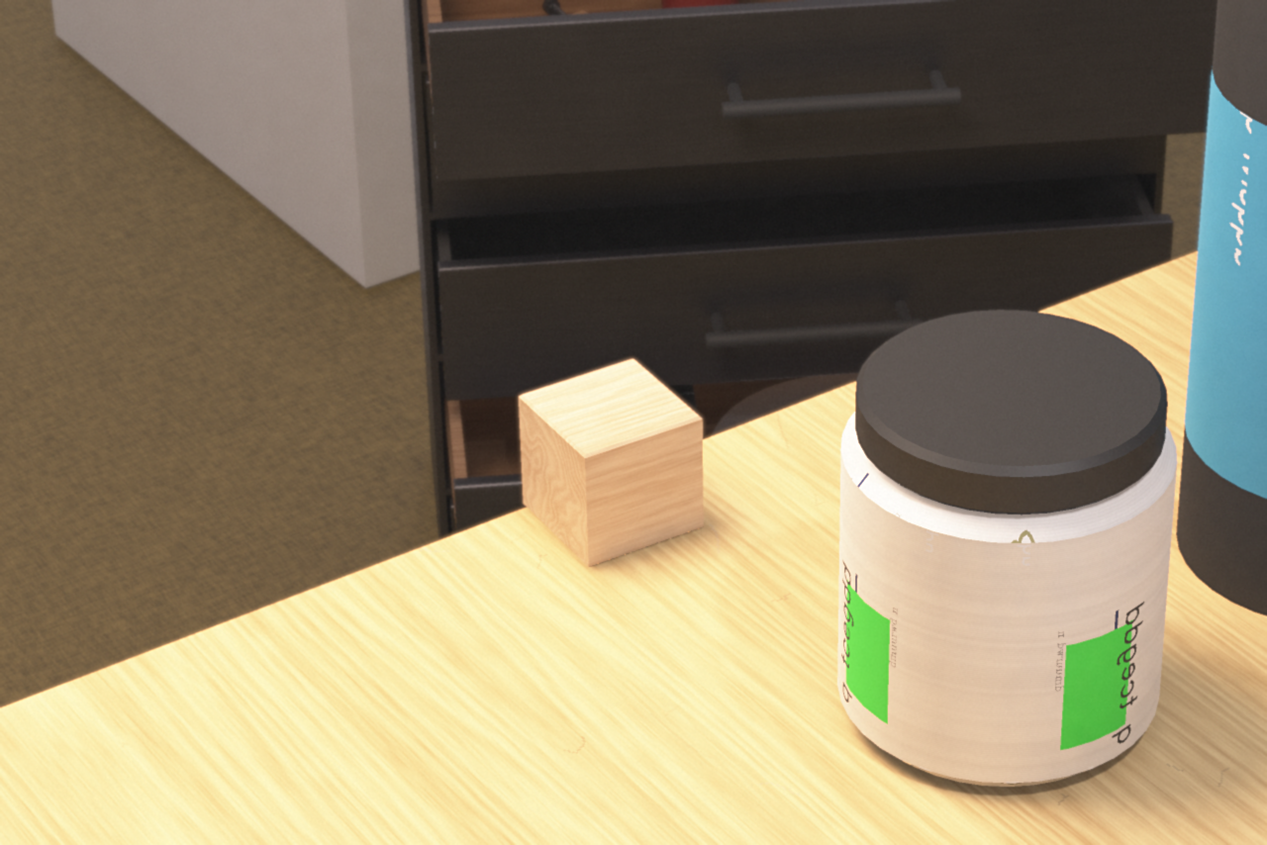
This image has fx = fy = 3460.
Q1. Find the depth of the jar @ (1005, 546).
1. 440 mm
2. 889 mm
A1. 2

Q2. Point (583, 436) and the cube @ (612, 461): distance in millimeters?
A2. 11 mm

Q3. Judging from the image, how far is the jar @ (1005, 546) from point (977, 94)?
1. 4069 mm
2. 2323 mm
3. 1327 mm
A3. 3

